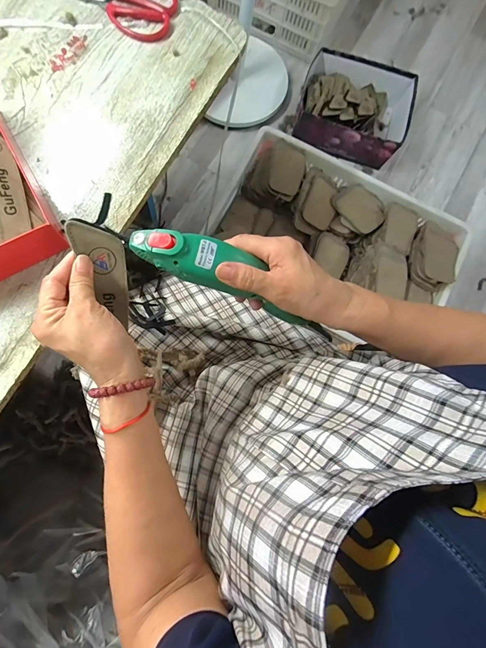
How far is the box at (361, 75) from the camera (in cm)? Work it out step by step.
Edges: (302, 94), (410, 125)
Actual size ≈ 35.2 cm
Size in pixels = √((410 − 302)² + (125 − 94)²) = 112 px
Focal length ≈ 320 px
Distance = focal length × actual size ÷ size in pixels = 320 × 35.2 ÷ 112 = 100.6 cm
